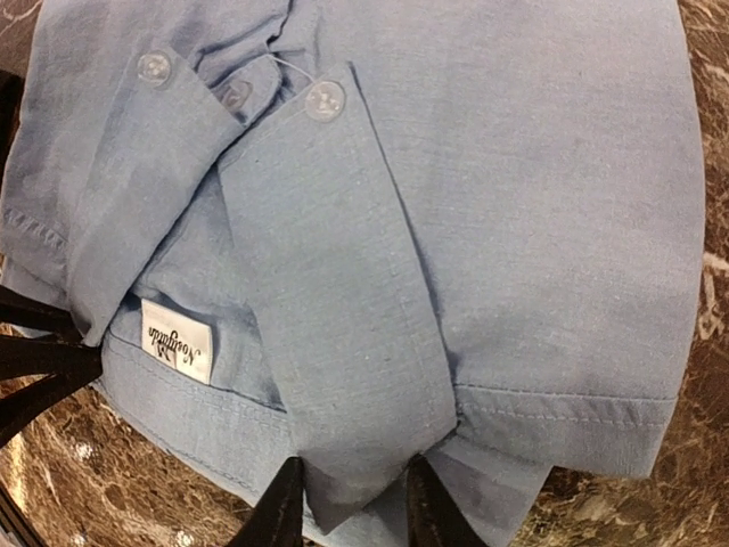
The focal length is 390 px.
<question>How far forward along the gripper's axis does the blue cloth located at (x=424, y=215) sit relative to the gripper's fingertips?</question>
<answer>Approximately 3.0cm</answer>
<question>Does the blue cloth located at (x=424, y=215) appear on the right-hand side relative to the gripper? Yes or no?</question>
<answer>Yes</answer>
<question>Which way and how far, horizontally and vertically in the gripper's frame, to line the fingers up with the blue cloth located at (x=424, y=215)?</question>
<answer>1.7cm right and 5.9cm up</answer>
